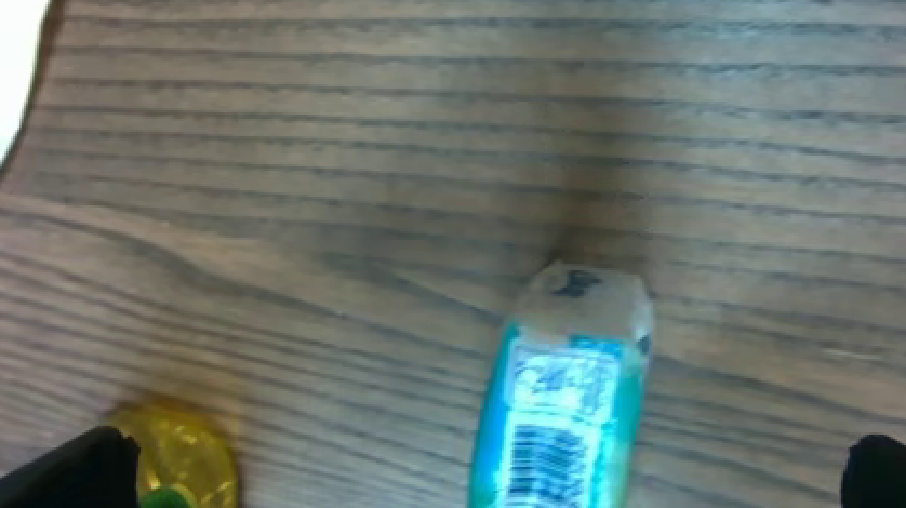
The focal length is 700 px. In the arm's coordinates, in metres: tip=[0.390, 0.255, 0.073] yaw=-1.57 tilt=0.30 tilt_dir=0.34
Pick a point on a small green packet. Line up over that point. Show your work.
Small green packet: pixel (561, 416)
Going straight down, the gripper lands at: (524, 391)
Gap right in the picture ≈ 0.006 m
Gap up in the picture ≈ -0.004 m
Picture right, in the arm's axes = (cos(yaw), sin(yaw)) = (cos(-1.57), sin(-1.57)) = (0.001, -1.000)
Picture up, in the arm's axes = (-sin(yaw), cos(yaw)) = (1.000, 0.001)
Move = gap right · picture right + gap up · picture up = 0.006 · (0.001, -1.000) + (-0.004) · (1.000, 0.001) = (-0.004, -0.006) m
Goal = tip + move = (0.390, 0.255) + (-0.004, -0.006) = (0.386, 0.249) m
Distance to move = √((-0.004)² + (-0.006)²) = 0.007 m
Lined up to begin with (within 0.02 m)? 0.007 < 0.02, so yes
